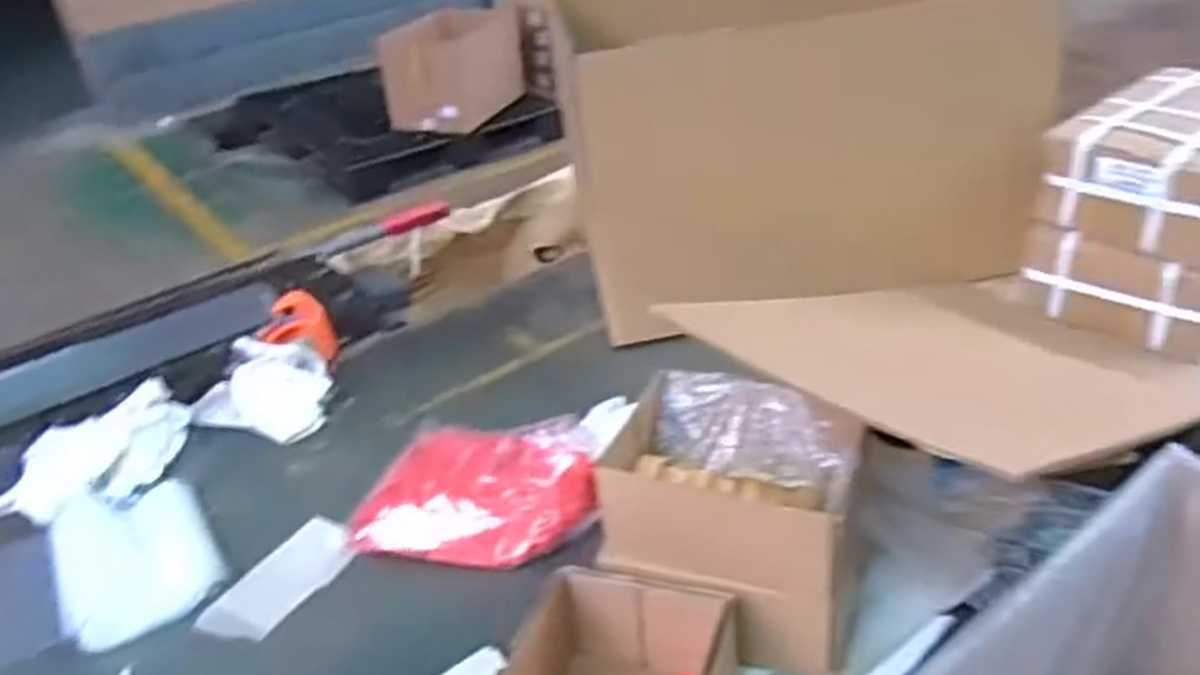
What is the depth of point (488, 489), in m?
0.891
